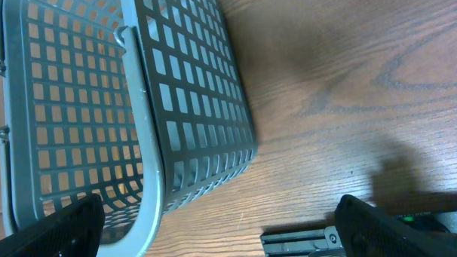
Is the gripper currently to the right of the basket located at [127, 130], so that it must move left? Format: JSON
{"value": true}
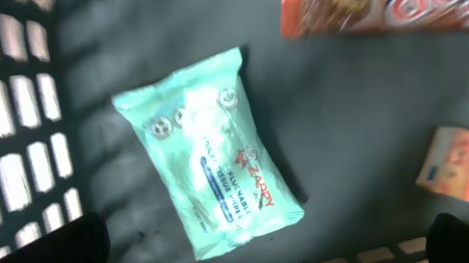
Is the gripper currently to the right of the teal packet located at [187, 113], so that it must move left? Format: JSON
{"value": true}
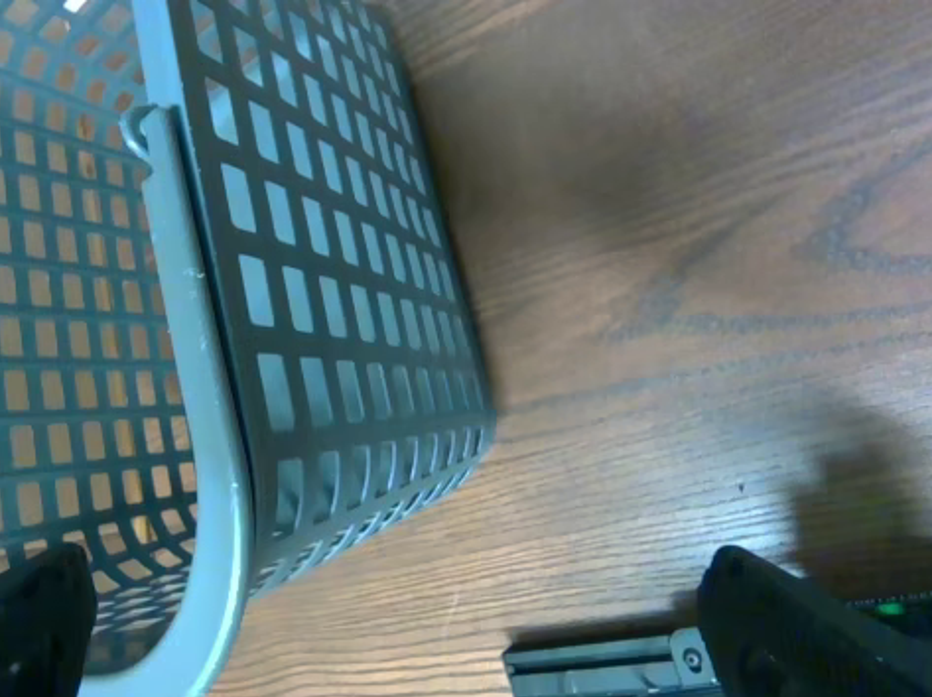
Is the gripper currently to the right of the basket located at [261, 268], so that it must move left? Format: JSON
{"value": true}
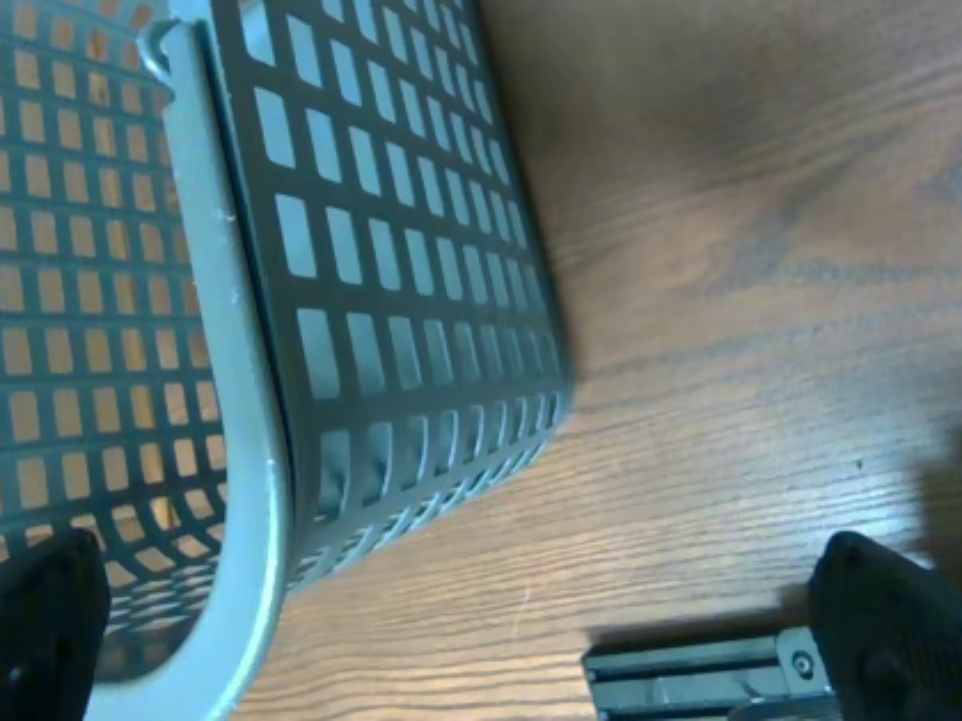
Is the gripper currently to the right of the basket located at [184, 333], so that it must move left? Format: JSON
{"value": true}
